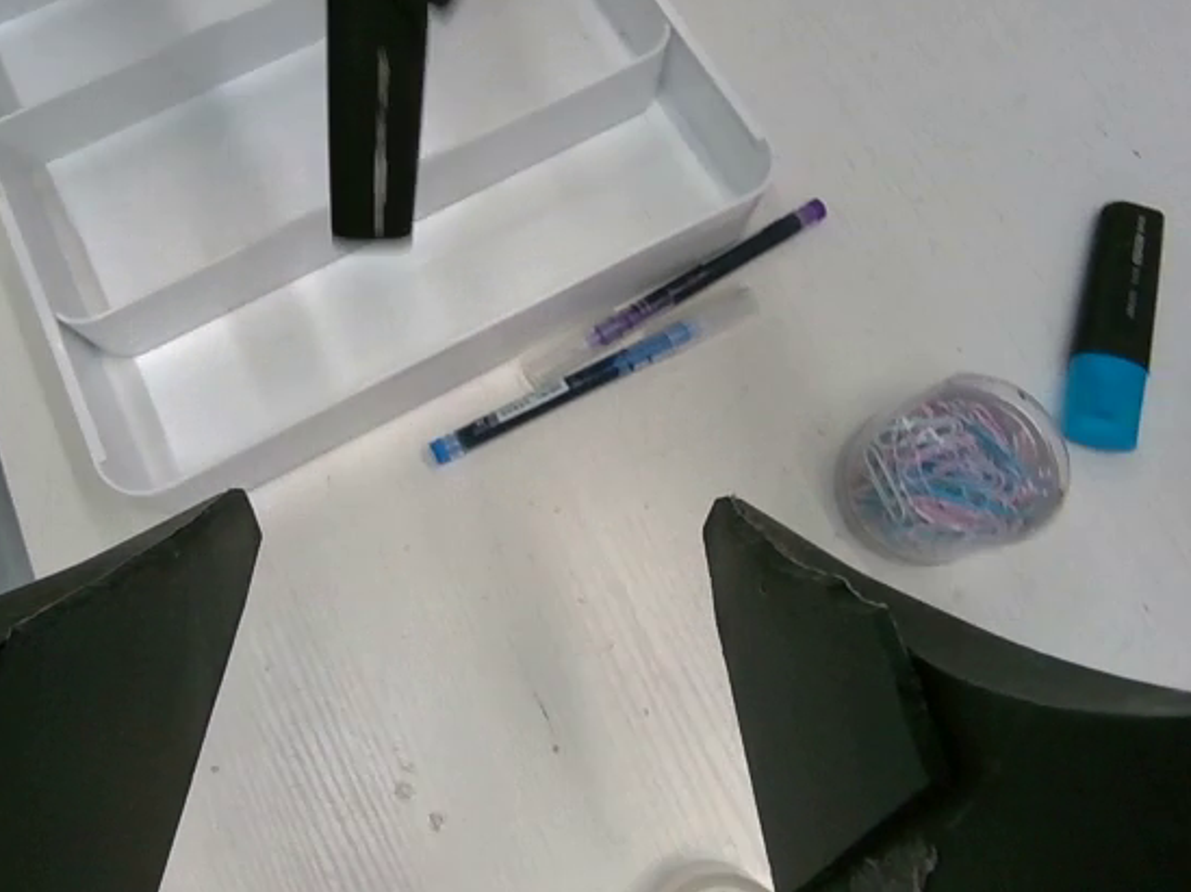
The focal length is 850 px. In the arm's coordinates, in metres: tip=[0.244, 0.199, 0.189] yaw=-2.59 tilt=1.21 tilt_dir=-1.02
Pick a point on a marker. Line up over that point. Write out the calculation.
Marker: pixel (695, 328)
Where the gripper would land: (498, 615)
Offset right in the image ≈ 0.077 m
Offset up in the image ≈ 0.111 m
Image right, in the arm's axes = (cos(yaw), sin(yaw)) = (cos(-2.59), sin(-2.59)) = (-0.852, -0.524)
Image up, in the arm's axes = (-sin(yaw), cos(yaw)) = (0.524, -0.852)
Move = offset right × image right + offset up × image up = 0.077 × (-0.852, -0.524) + 0.111 × (0.524, -0.852) = (-0.007, -0.135) m
New position = tip + move = (0.244, 0.199) + (-0.007, -0.135) = (0.237, 0.064) m
Distance to move = √((-0.007)² + (-0.135)²) = 0.135 m
Lined up to begin with (within 0.02 m)? 0.135 ≥ 0.02, so no
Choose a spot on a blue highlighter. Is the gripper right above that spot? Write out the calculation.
Blue highlighter: pixel (1109, 361)
Where the gripper would land: (498, 615)
Offset right in the image ≈ 0.231 m
Offset up in the image ≈ 0.094 m
Image right, in the arm's axes = (cos(yaw), sin(yaw)) = (cos(-2.59), sin(-2.59)) = (-0.852, -0.524)
Image up, in the arm's axes = (-sin(yaw), cos(yaw)) = (0.524, -0.852)
Move = offset right × image right + offset up × image up = 0.231 × (-0.852, -0.524) + 0.094 × (0.524, -0.852) = (-0.148, -0.201) m
New position = tip + move = (0.244, 0.199) + (-0.148, -0.201) = (0.096, -0.002) m
Distance to move = √((-0.148)² + (-0.201)²) = 0.250 m
Lined up (within 0.02 m)? 0.250 ≥ 0.02, so no
